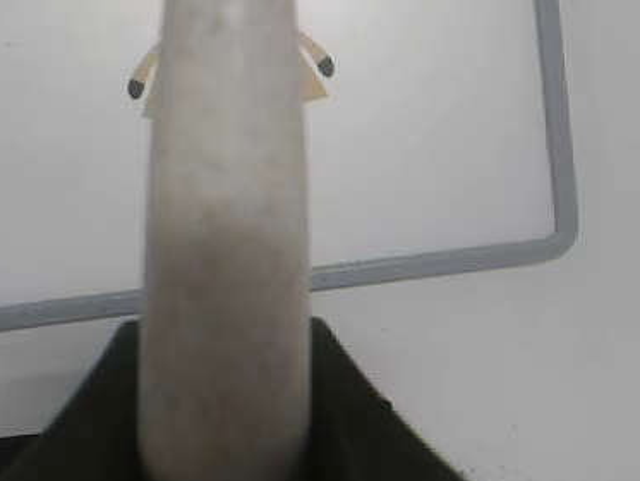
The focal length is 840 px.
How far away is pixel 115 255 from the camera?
0.274 m

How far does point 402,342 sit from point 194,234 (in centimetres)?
21.8

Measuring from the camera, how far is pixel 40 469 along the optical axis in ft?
0.262

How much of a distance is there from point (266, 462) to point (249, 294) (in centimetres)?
1.7

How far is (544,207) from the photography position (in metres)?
0.288

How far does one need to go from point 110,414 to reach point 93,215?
0.191m

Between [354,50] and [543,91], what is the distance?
0.207 ft

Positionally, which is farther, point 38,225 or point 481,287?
point 481,287

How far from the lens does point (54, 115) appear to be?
0.876 ft

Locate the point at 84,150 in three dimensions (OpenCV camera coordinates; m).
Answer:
(-0.077, -0.030, 0.269)

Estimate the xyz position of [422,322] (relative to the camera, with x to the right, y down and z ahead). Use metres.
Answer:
(0.035, 0.028, 0.293)

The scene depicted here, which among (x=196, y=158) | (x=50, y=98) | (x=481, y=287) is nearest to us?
(x=196, y=158)

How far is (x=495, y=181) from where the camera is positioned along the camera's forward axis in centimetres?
28.6

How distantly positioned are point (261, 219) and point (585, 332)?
23.7cm

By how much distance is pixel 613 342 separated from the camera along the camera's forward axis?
0.300 m

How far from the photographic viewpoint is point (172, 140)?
83 mm

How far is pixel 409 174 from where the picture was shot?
0.926ft

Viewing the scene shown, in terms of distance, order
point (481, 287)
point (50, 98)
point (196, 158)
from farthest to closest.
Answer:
1. point (481, 287)
2. point (50, 98)
3. point (196, 158)

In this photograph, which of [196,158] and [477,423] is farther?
[477,423]

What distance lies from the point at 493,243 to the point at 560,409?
0.206 ft

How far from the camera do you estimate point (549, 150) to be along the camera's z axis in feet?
0.940

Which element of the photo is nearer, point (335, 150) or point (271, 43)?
point (271, 43)

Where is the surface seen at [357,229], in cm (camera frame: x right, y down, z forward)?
(1.2, -0.4, 28.2)
